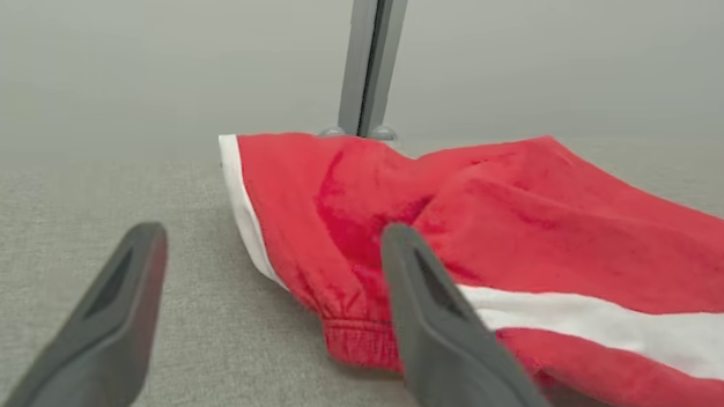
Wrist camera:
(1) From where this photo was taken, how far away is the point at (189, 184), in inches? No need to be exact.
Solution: About 14 inches.
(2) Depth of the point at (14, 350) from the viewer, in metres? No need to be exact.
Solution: About 0.22 metres.
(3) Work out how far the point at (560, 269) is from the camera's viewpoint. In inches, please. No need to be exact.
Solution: About 10 inches.
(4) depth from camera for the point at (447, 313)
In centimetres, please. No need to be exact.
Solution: About 8 centimetres.
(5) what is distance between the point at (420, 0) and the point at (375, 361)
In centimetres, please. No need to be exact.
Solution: About 56 centimetres.
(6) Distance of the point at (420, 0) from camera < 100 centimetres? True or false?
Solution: True.
